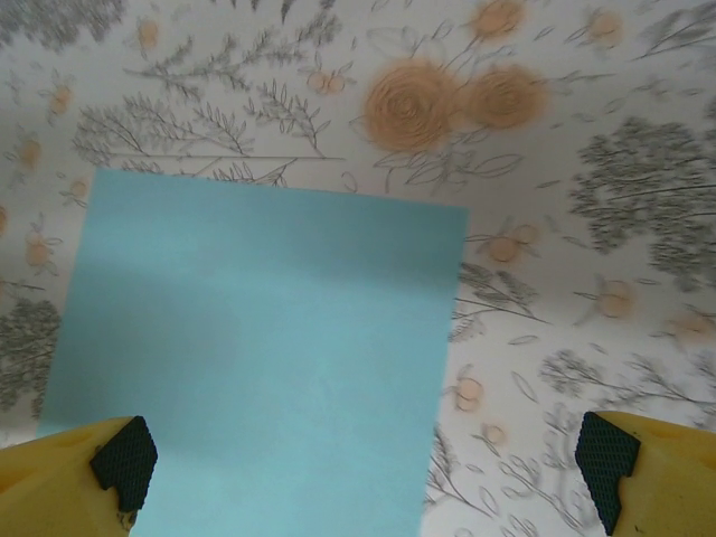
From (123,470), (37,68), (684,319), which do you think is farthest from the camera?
(37,68)

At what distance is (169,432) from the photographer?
0.675 ft

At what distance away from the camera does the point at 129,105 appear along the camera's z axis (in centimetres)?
23.4

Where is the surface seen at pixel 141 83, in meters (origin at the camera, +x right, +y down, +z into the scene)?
(-0.119, -0.100, 0.234)

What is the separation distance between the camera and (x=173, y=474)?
203 mm

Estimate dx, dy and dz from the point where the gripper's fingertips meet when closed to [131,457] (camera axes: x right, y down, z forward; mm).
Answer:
(-47, 2, -7)

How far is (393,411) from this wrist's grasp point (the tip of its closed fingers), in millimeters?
96

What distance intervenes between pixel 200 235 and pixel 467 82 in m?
0.145

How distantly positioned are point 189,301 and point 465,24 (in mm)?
185

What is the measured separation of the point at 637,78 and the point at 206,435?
9.67 inches

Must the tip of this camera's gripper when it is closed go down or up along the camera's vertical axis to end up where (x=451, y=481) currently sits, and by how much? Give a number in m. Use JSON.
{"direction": "down", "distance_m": 0.052}

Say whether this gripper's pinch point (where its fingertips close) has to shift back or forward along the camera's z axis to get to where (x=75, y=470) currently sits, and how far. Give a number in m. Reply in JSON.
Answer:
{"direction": "back", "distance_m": 0.023}

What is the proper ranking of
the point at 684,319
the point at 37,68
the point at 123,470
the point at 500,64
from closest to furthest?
the point at 123,470 → the point at 684,319 → the point at 500,64 → the point at 37,68

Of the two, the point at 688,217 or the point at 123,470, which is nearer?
the point at 123,470

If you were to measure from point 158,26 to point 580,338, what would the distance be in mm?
263

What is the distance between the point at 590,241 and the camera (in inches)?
6.99

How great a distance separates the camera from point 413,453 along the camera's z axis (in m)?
0.182

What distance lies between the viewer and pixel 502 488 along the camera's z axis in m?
0.173

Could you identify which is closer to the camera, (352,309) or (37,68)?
(352,309)

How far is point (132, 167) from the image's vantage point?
22.8 centimetres

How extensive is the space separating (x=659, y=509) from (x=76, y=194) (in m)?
0.272

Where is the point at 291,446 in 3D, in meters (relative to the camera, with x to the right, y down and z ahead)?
(-0.031, 0.079, 0.193)

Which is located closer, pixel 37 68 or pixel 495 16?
pixel 495 16

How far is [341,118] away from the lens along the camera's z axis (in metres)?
0.207

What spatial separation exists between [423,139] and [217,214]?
105 millimetres

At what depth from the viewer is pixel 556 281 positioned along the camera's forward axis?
17.8 centimetres

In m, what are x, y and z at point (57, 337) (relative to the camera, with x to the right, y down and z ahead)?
(-0.158, 0.036, 0.225)
